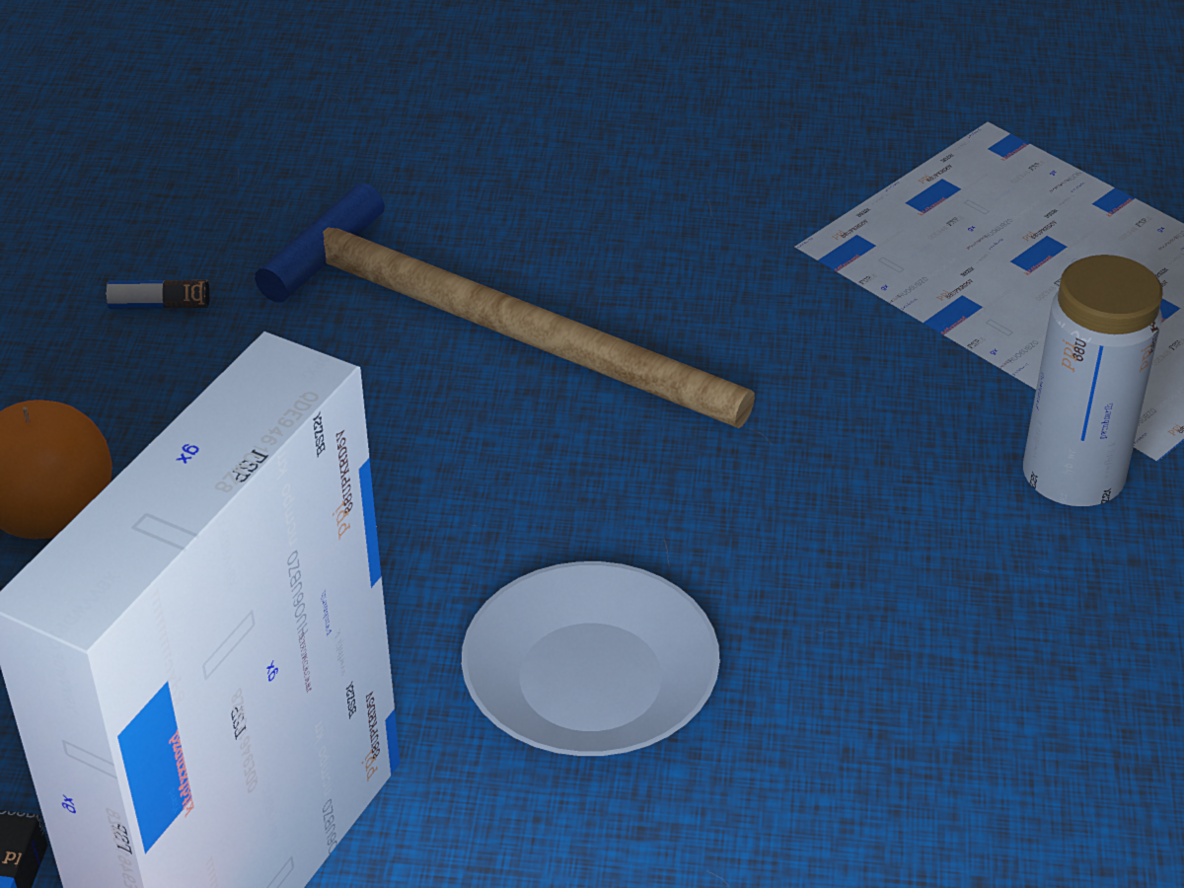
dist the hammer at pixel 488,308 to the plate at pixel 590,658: 29 cm
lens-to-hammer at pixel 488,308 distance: 142 cm
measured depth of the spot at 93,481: 127 cm
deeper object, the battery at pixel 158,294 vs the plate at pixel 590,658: the battery
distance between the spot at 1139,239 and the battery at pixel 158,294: 66 cm
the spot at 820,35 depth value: 169 cm
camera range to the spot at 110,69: 166 cm
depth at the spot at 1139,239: 150 cm
